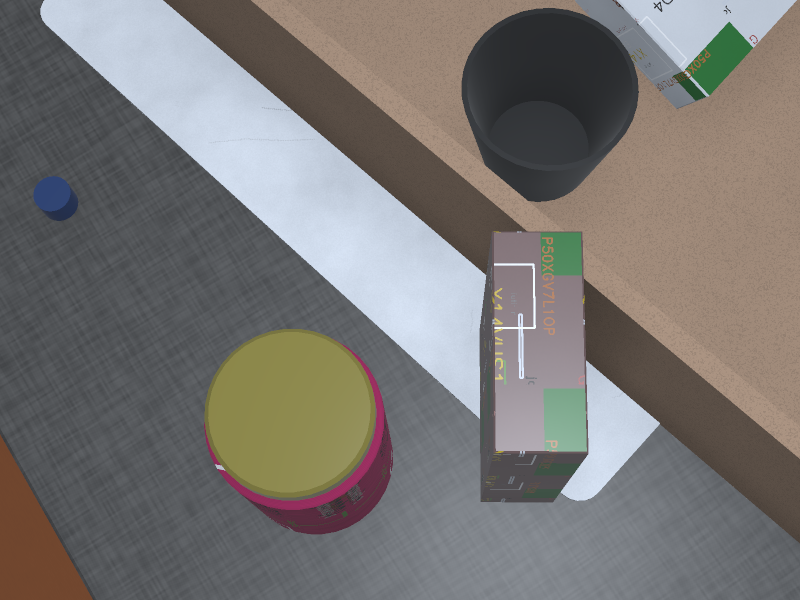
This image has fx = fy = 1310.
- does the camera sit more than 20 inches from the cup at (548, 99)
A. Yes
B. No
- A. Yes
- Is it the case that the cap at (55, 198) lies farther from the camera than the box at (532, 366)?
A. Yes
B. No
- A. Yes
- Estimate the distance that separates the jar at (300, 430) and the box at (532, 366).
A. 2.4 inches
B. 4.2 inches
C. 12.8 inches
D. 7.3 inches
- B. 4.2 inches
